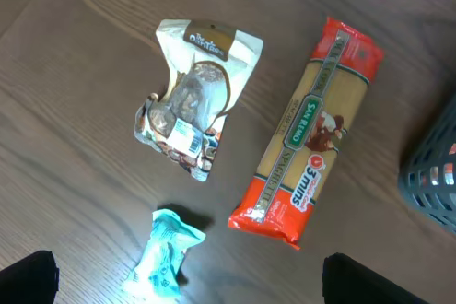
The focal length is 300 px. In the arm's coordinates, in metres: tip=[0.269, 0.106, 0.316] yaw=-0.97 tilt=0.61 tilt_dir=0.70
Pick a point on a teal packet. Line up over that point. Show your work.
Teal packet: pixel (151, 281)
Where the gripper would land: (203, 221)
Gap right in the image: about -0.064 m
Gap up in the image: about -0.072 m
Image right, in the arm's axes = (cos(yaw), sin(yaw)) = (cos(-0.97), sin(-0.97)) = (0.565, -0.825)
Image up, in the arm's axes = (-sin(yaw), cos(yaw)) = (0.825, 0.565)
Move = gap right * image right + gap up * image up = -0.064 * (0.565, -0.825) + (-0.072) * (0.825, 0.565) = (-0.096, 0.012) m
Goal = tip + move = (0.269, 0.106) + (-0.096, 0.012) = (0.173, 0.118) m
Distance to move = sqrt((-0.096)^2 + 0.012^2) = 0.097 m
Lined up before the move (within 0.02 m)? 0.097 >= 0.02, so no
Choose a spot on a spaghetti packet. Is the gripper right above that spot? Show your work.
Spaghetti packet: pixel (272, 213)
Where the gripper would land: (203, 221)
Gap right in the image: about 0.088 m
Gap up in the image: about 0.014 m
Image right, in the arm's axes = (cos(yaw), sin(yaw)) = (cos(-0.97), sin(-0.97)) = (0.565, -0.825)
Image up, in the arm's axes = (-sin(yaw), cos(yaw)) = (0.825, 0.565)
Move = gap right * image right + gap up * image up = 0.088 * (0.565, -0.825) + 0.014 * (0.825, 0.565) = (0.061, -0.065) m
Goal = tip + move = (0.269, 0.106) + (0.061, -0.065) = (0.330, 0.041) m
Distance to move = sqrt(0.061^2 + (-0.065)^2) = 0.089 m
Lined up (within 0.02 m)? 0.089 >= 0.02, so no
